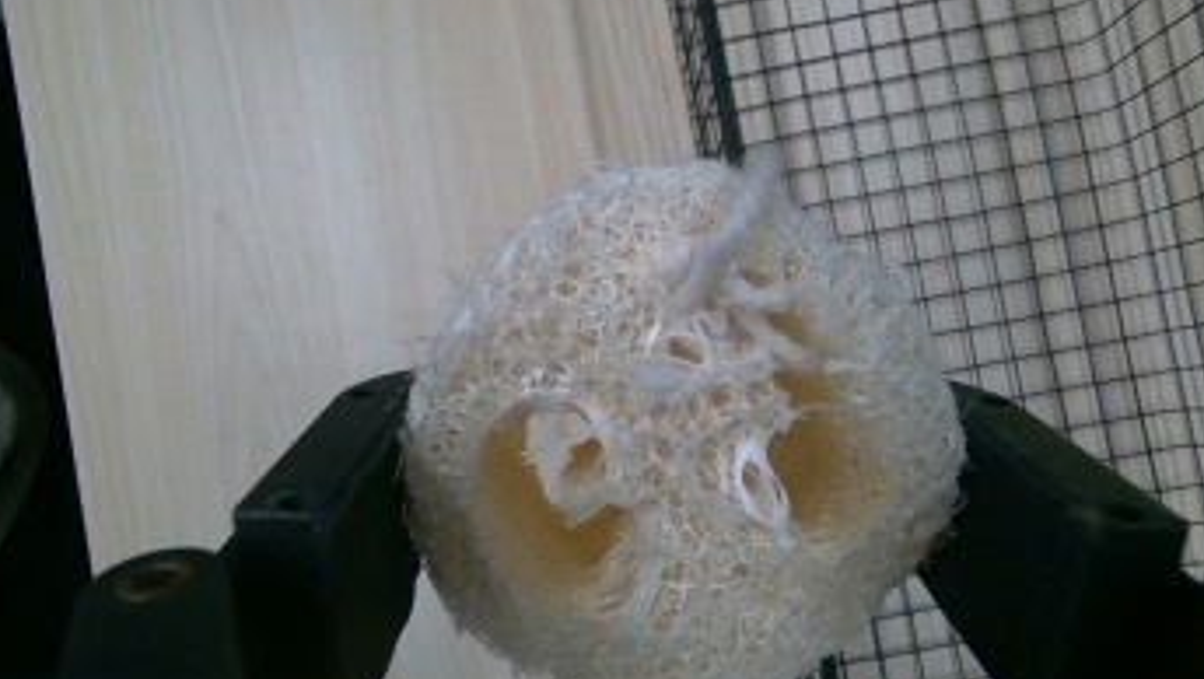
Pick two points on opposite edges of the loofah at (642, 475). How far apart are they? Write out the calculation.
Real size ≈ 5.5 cm
Opposite edges: (487, 645), (849, 250)
Size in pixels = √((849 − 487)² + (645 − 250)²) = 536 px
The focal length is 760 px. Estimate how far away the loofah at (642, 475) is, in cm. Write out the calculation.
Distance from the camera = focal length × real size ÷ size in pixels = 760 × 5.5 ÷ 536 = 7.8 cm
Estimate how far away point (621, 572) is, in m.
0.074
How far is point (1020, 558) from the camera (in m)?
0.074
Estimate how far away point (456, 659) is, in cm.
26.8
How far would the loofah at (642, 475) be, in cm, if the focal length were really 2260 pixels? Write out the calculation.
Distance from the camera = focal length × real size ÷ size in pixels = 2260 × 5.5 ÷ 536 = 23.2 cm
